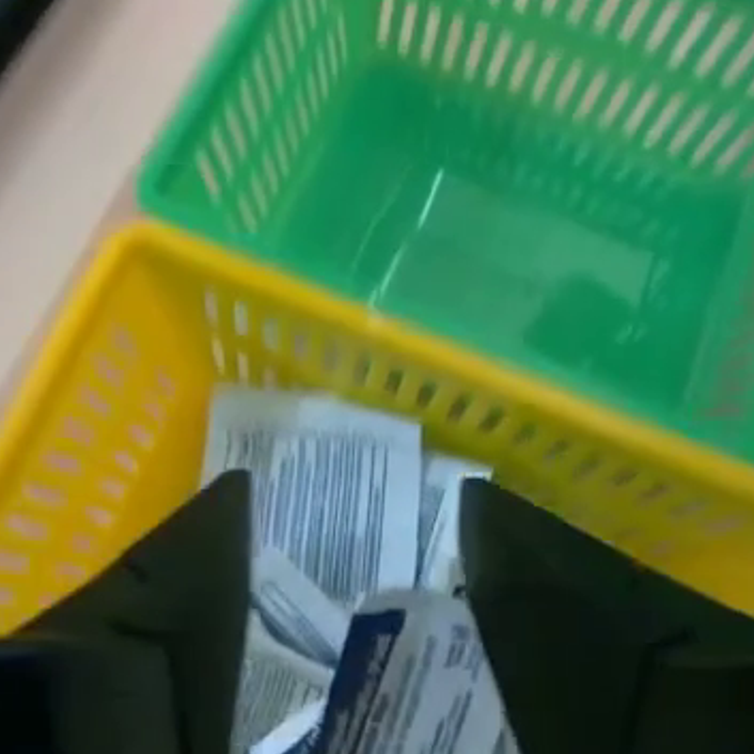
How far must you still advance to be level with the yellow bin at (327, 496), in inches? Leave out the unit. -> 1.5
